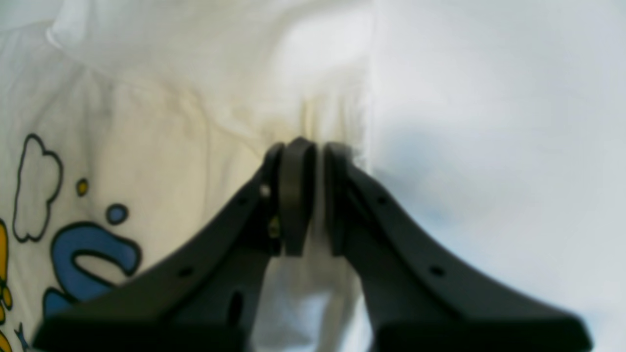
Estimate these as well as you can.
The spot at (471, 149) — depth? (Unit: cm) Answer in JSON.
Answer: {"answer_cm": 10.3}
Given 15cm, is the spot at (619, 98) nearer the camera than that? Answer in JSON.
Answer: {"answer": true}
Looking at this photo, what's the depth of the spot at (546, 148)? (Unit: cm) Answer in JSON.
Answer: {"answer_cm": 9.6}
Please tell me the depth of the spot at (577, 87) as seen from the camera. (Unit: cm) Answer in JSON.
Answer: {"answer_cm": 9.4}
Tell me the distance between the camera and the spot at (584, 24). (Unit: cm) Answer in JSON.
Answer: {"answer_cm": 9.4}
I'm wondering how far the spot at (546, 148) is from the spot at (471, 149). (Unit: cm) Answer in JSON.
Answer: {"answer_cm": 2.4}
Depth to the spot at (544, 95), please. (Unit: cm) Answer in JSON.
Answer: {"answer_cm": 9.7}
